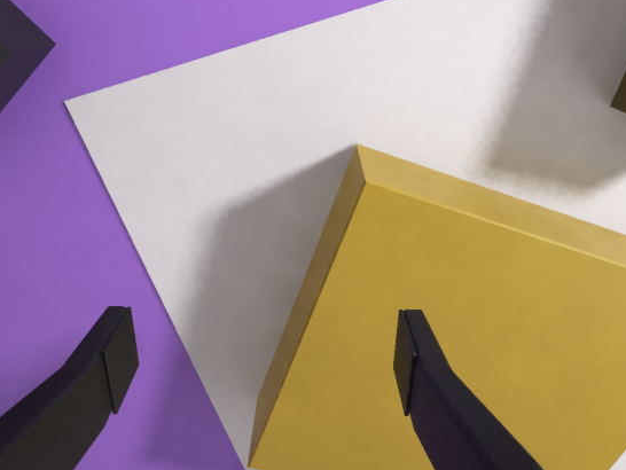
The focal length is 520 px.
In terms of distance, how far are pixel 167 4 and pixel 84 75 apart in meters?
0.04

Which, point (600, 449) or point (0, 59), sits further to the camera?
point (600, 449)

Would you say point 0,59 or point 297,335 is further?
point 297,335

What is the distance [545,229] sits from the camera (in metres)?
0.19

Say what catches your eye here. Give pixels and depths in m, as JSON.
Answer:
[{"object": "box", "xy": [498, 316], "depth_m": 0.193}]

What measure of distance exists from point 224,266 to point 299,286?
0.04m

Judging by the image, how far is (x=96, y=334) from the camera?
13.3 centimetres

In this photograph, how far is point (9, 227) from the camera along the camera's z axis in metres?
0.23

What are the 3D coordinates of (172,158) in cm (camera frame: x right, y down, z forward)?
(-5.8, -3.1, 21.2)

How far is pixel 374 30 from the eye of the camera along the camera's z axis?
190 millimetres

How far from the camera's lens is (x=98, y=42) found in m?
0.19

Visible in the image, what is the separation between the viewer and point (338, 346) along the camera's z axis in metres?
0.20

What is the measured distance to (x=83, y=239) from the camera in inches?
9.07

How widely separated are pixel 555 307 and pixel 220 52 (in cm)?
15.6

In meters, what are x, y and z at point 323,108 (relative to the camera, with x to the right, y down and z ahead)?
(0.004, -0.050, 0.203)

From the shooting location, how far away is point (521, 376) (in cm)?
20.5

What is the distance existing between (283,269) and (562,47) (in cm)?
14.2
